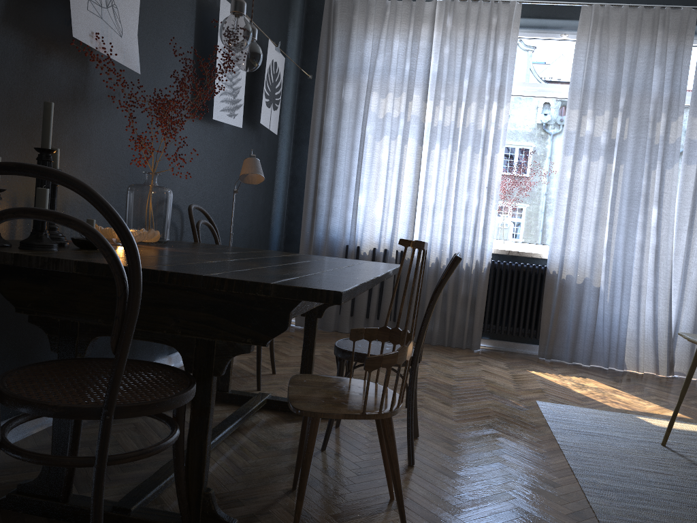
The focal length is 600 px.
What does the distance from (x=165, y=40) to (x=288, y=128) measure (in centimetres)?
223

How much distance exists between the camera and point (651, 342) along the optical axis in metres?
4.67

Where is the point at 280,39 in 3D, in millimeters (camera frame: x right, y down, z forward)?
(-526, -1783, 4641)

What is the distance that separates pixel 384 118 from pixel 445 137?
534mm

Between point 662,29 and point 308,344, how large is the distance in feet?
12.5

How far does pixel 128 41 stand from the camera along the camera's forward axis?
7.97 feet

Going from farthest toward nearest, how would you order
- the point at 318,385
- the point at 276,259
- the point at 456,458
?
the point at 456,458
the point at 276,259
the point at 318,385

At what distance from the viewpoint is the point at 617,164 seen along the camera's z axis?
4.63 metres

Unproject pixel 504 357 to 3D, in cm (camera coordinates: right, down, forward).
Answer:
(123, 68, 474)

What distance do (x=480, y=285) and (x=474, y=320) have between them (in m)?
0.29

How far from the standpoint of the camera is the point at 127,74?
8.66ft

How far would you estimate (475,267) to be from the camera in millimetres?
4901

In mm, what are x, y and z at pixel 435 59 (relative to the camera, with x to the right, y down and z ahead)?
(700, -1706, 4869)

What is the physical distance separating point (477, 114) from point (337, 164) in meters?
1.20

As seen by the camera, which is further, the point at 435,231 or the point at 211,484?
the point at 435,231

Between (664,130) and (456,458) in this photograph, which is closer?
(456,458)

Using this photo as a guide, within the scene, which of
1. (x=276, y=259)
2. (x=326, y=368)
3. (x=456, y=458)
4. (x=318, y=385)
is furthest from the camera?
(x=326, y=368)

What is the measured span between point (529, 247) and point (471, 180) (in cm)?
84

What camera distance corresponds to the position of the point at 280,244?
5.28m

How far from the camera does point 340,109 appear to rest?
5.02 m

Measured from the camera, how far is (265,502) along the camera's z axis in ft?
6.10

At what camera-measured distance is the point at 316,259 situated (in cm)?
259

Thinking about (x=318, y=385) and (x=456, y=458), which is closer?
(x=318, y=385)
